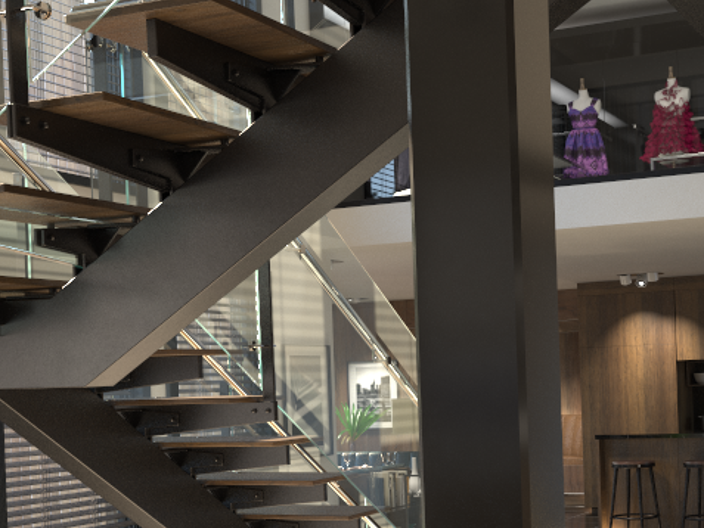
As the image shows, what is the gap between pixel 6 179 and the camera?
17.6 feet

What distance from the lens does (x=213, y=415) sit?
4974 millimetres

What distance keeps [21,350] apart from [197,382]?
9.30ft

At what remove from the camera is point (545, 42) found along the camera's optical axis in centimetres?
211

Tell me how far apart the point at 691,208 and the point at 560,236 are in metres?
1.28

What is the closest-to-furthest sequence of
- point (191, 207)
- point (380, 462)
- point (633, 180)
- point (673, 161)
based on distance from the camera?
point (191, 207) → point (380, 462) → point (633, 180) → point (673, 161)

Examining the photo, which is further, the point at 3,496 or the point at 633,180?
the point at 633,180

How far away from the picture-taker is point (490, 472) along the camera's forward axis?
1.94 m

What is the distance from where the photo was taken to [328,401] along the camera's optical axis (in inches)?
210

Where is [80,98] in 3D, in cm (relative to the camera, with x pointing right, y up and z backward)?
(-59, 36, -296)

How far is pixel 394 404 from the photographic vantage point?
232 inches

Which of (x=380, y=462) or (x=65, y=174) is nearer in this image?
(x=380, y=462)

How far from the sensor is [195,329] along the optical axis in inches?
254

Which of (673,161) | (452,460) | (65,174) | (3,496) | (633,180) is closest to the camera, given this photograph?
(452,460)

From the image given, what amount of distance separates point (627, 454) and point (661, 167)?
58.5 feet

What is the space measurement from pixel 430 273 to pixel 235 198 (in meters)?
1.38

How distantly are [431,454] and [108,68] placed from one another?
2.68 m

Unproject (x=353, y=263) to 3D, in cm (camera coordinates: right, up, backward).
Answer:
(1, 0, -564)

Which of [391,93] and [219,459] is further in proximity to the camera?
[219,459]

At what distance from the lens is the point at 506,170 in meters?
1.97

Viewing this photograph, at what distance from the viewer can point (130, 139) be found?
3.29m

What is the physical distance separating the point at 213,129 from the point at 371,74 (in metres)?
0.43

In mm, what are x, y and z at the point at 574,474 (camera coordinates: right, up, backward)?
(2801, -2636, -16174)
